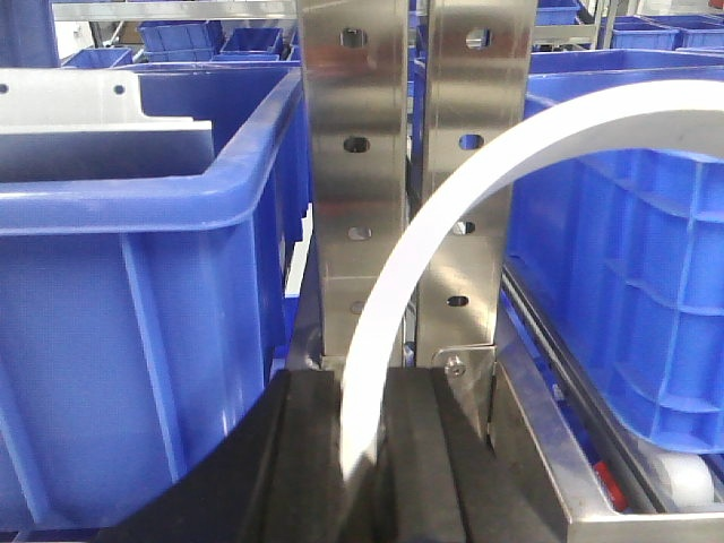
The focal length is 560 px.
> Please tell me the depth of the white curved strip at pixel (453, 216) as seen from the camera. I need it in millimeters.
109 mm.
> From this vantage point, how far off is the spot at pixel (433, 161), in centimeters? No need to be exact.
27 cm.
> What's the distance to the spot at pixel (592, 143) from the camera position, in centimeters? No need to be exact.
12 cm.
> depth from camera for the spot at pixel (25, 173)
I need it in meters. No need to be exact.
0.24 m.
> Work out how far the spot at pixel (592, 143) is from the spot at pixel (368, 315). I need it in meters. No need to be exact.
0.06 m.
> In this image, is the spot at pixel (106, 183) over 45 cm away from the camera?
No.
